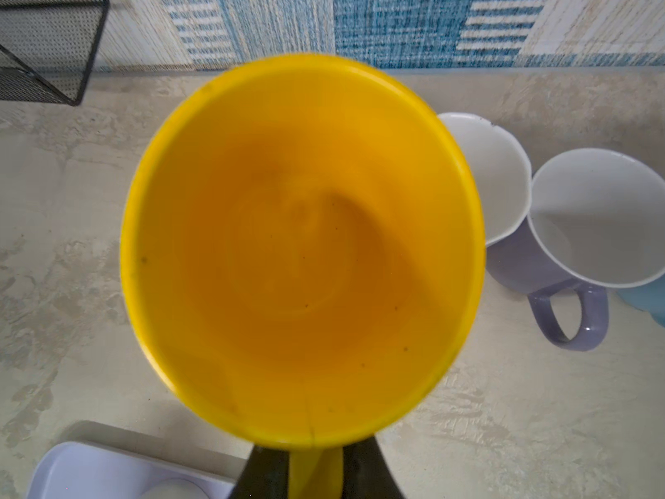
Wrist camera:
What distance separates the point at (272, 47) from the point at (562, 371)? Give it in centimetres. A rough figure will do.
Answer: 43 cm
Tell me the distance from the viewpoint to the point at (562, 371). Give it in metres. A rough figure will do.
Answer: Approximately 0.24 m.
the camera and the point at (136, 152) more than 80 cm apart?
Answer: no
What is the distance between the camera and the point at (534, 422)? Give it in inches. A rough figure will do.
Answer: Estimated at 9 in.
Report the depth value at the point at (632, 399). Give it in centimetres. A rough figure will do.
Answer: Somewhere near 24 cm.
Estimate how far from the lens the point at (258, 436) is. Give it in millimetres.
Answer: Approximately 58 mm.
